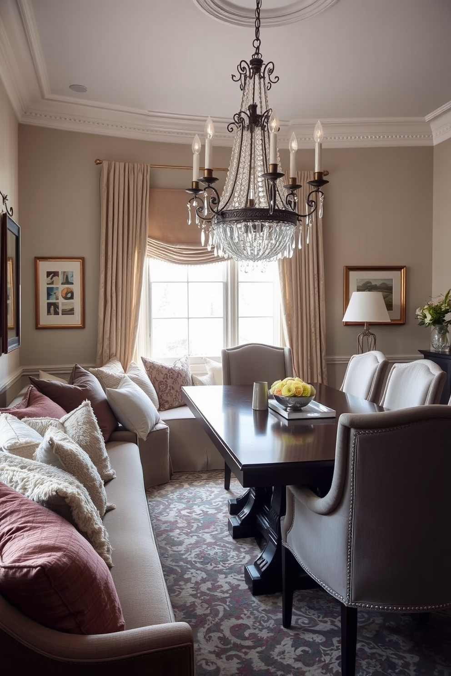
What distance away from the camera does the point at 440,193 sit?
4953 millimetres

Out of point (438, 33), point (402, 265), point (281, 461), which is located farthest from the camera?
point (402, 265)

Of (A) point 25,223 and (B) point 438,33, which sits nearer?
(B) point 438,33

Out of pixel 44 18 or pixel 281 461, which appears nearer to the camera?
pixel 281 461

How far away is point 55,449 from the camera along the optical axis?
1.76 m

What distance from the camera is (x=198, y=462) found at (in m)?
4.15

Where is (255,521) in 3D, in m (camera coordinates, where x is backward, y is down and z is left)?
(-3.00, 1.08, -0.17)

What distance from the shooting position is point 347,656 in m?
1.73

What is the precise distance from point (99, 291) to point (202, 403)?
192cm

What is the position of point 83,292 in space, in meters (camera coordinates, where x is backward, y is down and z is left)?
(-4.57, -0.40, 1.26)

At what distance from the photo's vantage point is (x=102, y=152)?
15.1ft

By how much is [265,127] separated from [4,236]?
177cm

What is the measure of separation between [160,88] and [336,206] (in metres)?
1.99

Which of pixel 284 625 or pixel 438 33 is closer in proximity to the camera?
pixel 284 625

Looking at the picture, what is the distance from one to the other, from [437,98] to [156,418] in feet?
11.5

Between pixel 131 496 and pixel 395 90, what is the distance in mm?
3709

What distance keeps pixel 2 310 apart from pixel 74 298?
4.30ft

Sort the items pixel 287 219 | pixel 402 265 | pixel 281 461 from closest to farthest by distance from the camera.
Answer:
pixel 281 461 → pixel 287 219 → pixel 402 265

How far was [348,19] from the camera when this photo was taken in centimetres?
309

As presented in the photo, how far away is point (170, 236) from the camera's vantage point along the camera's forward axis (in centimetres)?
477

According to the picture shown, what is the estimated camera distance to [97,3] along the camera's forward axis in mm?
2930

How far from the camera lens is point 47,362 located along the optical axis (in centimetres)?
451

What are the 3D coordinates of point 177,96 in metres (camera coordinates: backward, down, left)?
(-4.23, -1.99, 0.40)
